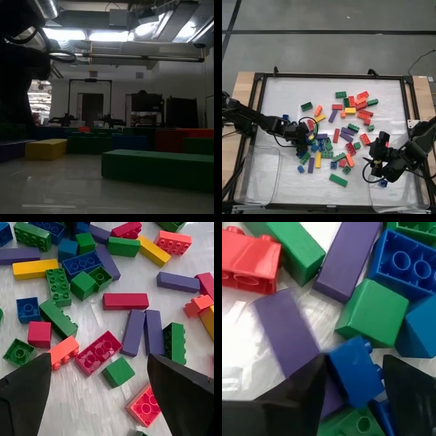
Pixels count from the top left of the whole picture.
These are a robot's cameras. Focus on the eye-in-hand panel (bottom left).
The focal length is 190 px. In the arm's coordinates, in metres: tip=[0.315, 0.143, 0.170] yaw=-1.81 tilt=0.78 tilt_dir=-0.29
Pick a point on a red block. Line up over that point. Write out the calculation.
Red block: at (98, 351)
Going straight down, the gripper lands at: (85, 392)
Offset right in the picture ≈ 0.018 m
Offset up in the picture ≈ 0.055 m
Picture right, in the arm's axes = (cos(yaw), sin(yaw)) = (cos(-1.81), sin(-1.81)) = (-0.237, -0.972)
Picture up, in the arm's axes = (-sin(yaw), cos(yaw)) = (0.972, -0.237)
Move = offset right × picture right + offset up × picture up = 0.018 × (-0.237, -0.972) + 0.055 × (0.972, -0.237) = (0.049, -0.031) m
Goal = tip + move = (0.315, 0.143) + (0.049, -0.031) = (0.364, 0.112) m
Length of the move = √(0.049² + (-0.031)²) = 0.058 m
Lined up already (within 0.02 m)? 0.058 ≥ 0.02, so no
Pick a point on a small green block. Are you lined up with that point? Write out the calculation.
Small green block: at (119, 371)
Going straight down, the gripper lands at: (85, 392)
Offset right in the picture ≈ 0.043 m
Offset up in the picture ≈ 0.025 m
Picture right, in the arm's axes = (cos(yaw), sin(yaw)) = (cos(-1.81), sin(-1.81)) = (-0.237, -0.972)
Picture up, in the arm's axes = (-sin(yaw), cos(yaw)) = (0.972, -0.237)
Move = offset right × picture right + offset up × picture up = 0.043 × (-0.237, -0.972) + 0.025 × (0.972, -0.237) = (0.014, -0.048) m
Goal = tip + move = (0.315, 0.143) + (0.014, -0.048) = (0.329, 0.095) m
Length of the move = √(0.014² + (-0.048)²) = 0.050 m
Lined up (within 0.02 m)? 0.050 ≥ 0.02, so no
